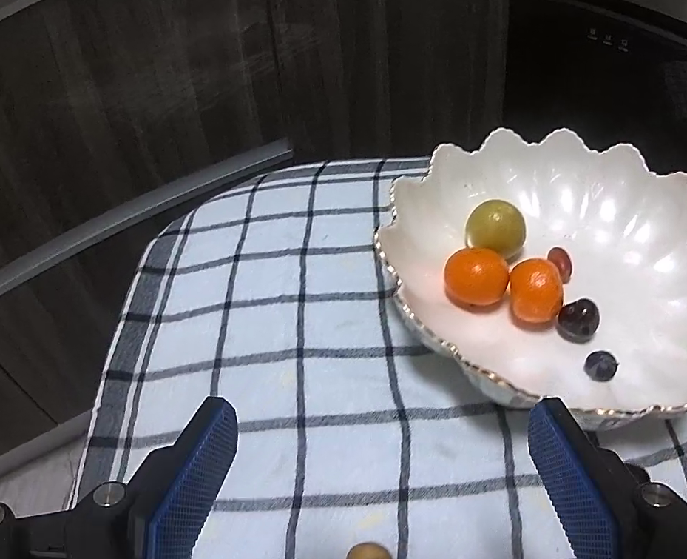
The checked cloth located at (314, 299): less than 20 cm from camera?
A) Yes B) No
B
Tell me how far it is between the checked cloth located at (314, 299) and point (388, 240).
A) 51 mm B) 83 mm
B
